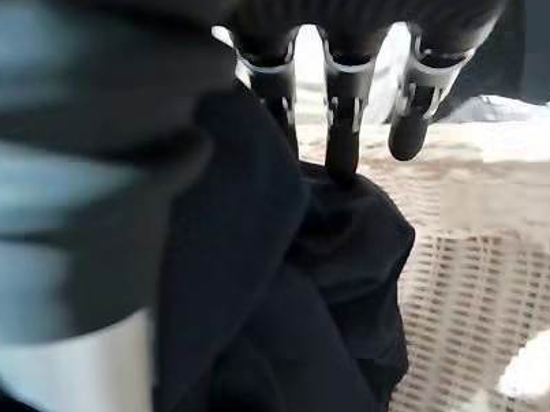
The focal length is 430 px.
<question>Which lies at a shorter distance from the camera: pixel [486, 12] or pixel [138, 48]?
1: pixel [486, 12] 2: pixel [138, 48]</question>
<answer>2</answer>
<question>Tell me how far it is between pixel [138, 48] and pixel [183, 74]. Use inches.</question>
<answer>0.3 in.</answer>
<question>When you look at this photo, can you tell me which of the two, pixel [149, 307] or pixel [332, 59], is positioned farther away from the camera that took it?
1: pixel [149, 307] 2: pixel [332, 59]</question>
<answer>2</answer>
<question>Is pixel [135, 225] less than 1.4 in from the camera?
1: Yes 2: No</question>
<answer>2</answer>
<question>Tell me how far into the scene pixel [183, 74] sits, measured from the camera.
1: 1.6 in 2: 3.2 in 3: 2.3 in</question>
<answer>3</answer>
